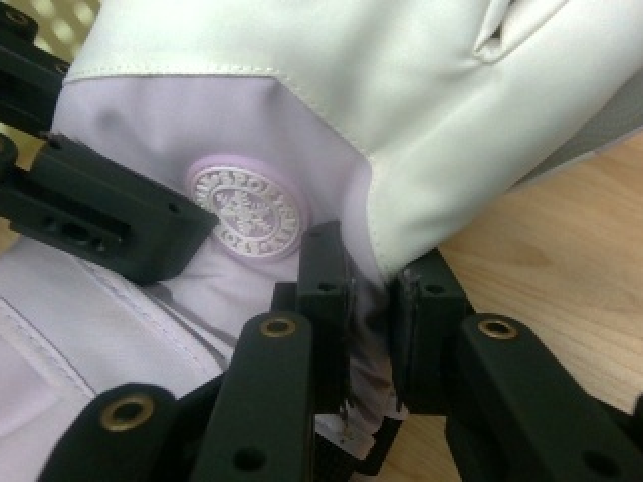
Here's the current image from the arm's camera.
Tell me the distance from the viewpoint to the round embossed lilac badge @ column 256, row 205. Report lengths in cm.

9.0 centimetres

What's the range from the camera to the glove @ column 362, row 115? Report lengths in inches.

3.0 inches

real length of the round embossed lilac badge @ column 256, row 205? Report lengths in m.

0.026 metres

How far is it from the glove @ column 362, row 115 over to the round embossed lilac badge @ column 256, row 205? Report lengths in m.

0.029 metres

